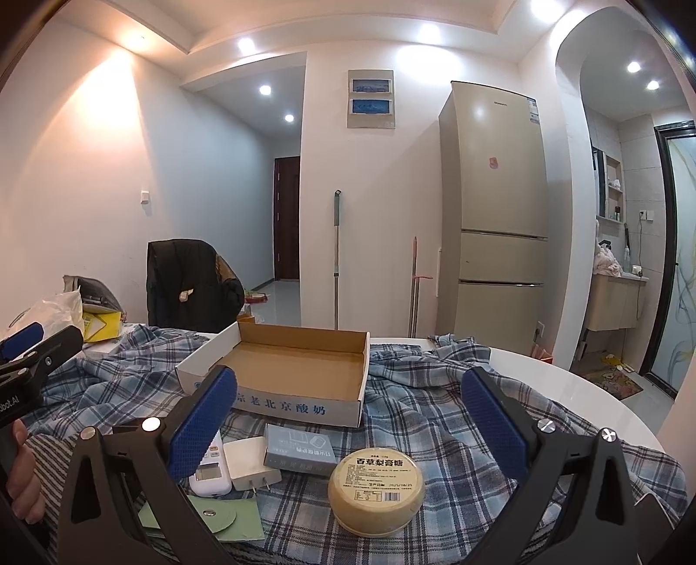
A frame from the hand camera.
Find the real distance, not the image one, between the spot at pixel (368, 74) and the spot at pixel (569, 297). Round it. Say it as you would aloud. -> One hundred ninety-nine centimetres
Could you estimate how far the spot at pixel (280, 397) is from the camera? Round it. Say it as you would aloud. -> Twenty-six centimetres
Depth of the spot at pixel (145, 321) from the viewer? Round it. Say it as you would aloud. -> One hundred sixty-nine centimetres
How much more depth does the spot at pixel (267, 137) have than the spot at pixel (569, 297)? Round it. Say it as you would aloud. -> Two hundred fifty-seven centimetres
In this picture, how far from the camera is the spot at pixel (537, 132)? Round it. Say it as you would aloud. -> Ninety-six centimetres
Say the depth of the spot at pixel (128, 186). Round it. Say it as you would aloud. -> One hundred thirty-eight centimetres
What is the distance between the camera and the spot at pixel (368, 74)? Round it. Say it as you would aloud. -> One hundred forty-three centimetres
